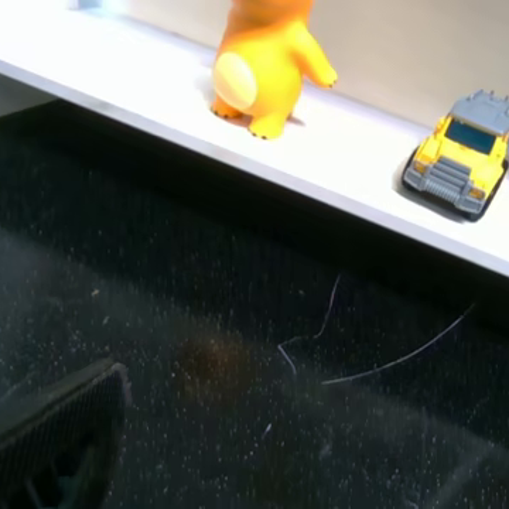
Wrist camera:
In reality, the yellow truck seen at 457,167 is 5.3 cm wide.
